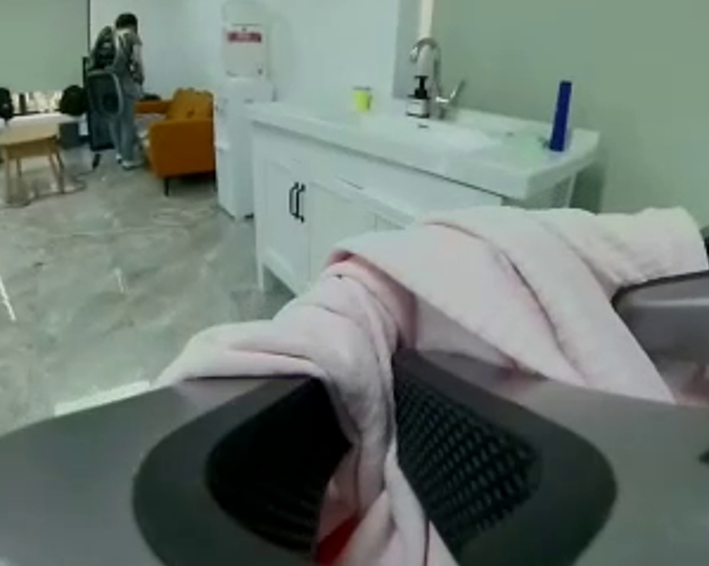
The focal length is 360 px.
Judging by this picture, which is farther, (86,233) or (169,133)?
(169,133)

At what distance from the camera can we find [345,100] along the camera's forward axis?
144.7 centimetres

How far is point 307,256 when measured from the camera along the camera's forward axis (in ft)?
3.703

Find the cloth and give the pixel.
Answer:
(508, 292)

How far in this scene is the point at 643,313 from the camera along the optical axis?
0.392 ft

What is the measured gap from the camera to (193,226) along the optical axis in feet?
6.710

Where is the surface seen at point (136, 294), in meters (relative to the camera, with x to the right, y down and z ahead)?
(-0.950, 0.092, 1.484)

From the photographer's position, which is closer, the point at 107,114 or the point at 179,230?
the point at 179,230

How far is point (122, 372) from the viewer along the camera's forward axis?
44.71 inches

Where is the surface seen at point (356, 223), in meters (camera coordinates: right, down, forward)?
(0.005, -0.143, 0.870)

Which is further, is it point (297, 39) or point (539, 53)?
point (297, 39)

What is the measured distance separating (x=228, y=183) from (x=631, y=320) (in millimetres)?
2230

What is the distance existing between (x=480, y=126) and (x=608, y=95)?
1.300ft

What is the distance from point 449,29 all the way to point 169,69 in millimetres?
4201

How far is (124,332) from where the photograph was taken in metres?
1.289

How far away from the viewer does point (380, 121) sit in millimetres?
1070

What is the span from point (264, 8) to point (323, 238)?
159.2 centimetres

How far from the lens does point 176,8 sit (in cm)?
322.4
